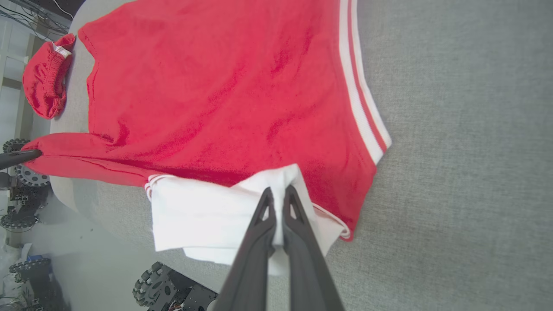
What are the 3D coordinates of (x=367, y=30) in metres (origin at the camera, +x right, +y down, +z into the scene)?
(0.063, -0.088, 0.147)

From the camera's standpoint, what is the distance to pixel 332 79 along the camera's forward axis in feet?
0.508

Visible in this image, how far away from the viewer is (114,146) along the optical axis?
0.250 metres

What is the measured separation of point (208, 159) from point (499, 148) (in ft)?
0.652

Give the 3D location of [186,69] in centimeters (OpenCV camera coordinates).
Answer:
(-9.0, -8.7, 21.2)

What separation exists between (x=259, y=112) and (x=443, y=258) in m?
0.155

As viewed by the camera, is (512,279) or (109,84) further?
(109,84)

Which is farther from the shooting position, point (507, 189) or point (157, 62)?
point (157, 62)

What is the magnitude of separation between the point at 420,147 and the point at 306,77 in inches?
3.57

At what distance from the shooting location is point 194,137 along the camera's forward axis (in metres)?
0.198

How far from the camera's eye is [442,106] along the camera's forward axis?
4.95 inches

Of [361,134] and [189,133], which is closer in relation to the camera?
[361,134]

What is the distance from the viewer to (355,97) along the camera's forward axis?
0.146 metres

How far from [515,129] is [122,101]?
0.354m

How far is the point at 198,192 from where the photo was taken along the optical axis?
0.415 feet

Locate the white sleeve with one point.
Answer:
(194,216)

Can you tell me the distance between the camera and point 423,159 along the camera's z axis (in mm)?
128

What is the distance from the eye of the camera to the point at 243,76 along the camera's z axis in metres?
0.186
